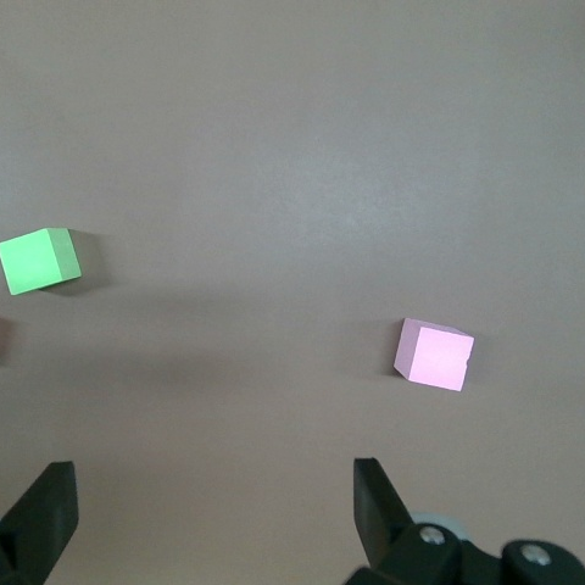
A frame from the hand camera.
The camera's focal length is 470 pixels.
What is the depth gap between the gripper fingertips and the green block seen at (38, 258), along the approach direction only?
About 14.0 inches along the axis.

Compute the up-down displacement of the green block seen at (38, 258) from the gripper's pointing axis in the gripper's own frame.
Approximately 2.3 inches up.

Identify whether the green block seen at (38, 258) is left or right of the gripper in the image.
It's left for the green block seen at (38, 258).

